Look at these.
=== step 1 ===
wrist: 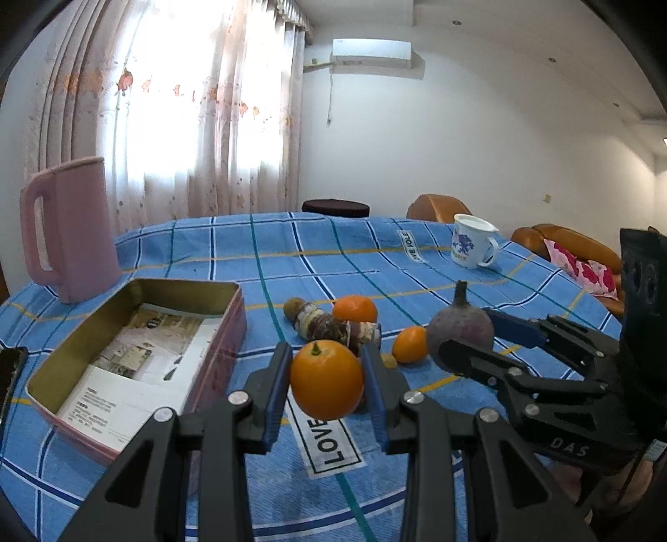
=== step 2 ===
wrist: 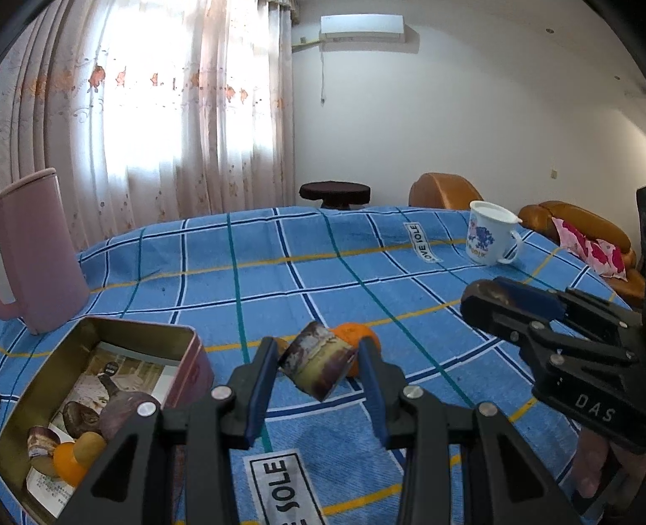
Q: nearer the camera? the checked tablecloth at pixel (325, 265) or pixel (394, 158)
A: That's the checked tablecloth at pixel (325, 265).
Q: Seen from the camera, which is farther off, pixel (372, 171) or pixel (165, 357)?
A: My answer is pixel (372, 171).
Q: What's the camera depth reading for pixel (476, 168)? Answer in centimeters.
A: The depth is 211.7 centimeters.
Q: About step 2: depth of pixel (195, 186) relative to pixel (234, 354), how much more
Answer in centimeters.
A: Roughly 101.2 centimeters farther from the camera.
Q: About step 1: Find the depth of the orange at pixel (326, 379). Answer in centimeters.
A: The camera is 10.0 centimeters from the orange at pixel (326, 379).
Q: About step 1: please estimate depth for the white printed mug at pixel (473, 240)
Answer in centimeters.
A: About 45.4 centimeters from the camera.
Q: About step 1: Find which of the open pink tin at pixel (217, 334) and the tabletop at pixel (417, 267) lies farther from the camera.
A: The tabletop is the more distant one.
